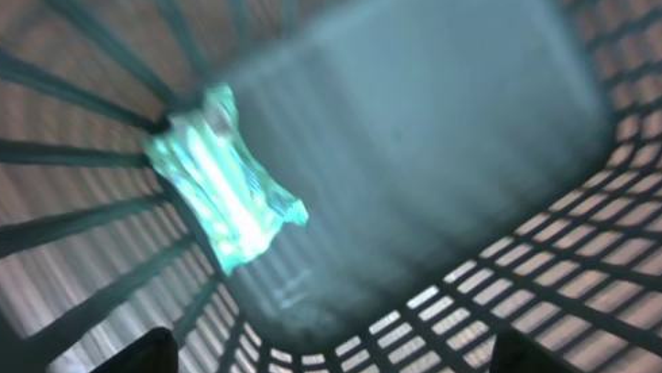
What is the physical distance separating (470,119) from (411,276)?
5.66 inches

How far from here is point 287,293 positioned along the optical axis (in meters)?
0.358

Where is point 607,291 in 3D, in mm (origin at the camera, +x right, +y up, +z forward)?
(164, -62, 257)

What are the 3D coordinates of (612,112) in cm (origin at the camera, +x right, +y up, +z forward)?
(24.3, 6.3, 37.8)

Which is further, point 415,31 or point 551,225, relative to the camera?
point 415,31

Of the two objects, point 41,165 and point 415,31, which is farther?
point 415,31

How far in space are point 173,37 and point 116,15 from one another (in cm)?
4.3

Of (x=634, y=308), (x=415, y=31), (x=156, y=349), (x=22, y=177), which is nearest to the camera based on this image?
(x=156, y=349)

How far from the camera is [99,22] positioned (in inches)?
8.88

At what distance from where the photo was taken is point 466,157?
0.379m

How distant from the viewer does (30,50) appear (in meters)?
0.199

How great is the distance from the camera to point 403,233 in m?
0.369

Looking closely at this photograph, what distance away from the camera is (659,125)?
338 mm

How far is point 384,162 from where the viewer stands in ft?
1.211

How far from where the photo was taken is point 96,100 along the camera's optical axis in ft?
0.833

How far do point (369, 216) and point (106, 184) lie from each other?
201 mm

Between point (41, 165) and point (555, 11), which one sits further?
point (555, 11)

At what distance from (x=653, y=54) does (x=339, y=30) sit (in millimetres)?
234

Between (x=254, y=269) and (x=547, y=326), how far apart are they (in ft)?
0.704

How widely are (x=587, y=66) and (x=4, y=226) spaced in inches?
16.69

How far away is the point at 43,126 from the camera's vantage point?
21.0 cm

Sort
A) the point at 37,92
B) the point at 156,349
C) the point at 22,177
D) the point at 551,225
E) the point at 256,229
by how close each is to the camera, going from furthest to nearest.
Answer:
the point at 551,225 > the point at 256,229 > the point at 37,92 > the point at 22,177 > the point at 156,349

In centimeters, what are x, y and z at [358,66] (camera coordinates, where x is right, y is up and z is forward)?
(2.3, 9.9, 36.8)
